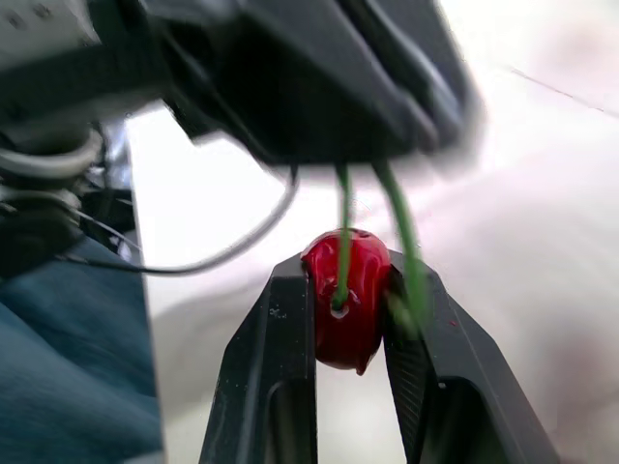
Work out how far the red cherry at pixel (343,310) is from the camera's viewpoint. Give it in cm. 7.5 centimeters
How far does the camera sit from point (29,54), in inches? 5.2 inches
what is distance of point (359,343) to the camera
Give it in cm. 7.6 centimeters
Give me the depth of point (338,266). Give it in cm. 7.8 centimeters
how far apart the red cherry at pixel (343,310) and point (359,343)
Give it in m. 0.008 meters
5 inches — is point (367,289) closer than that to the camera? yes
